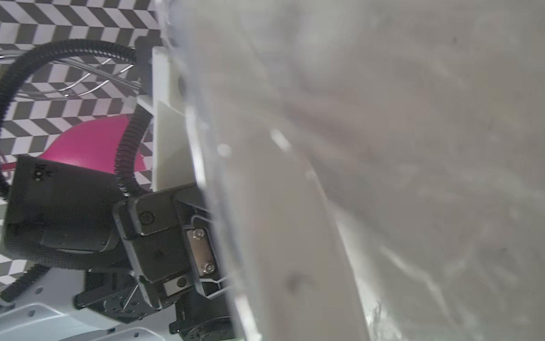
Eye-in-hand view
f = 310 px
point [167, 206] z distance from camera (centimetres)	19
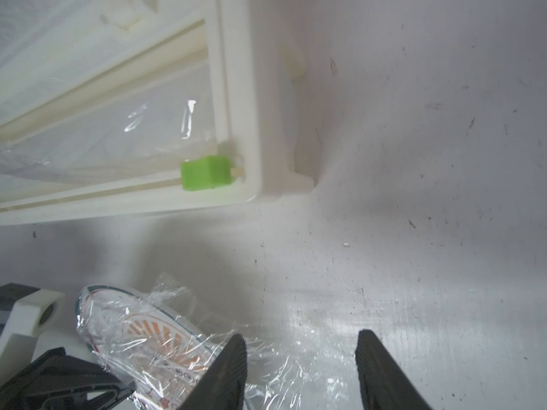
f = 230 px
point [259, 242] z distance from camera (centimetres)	18
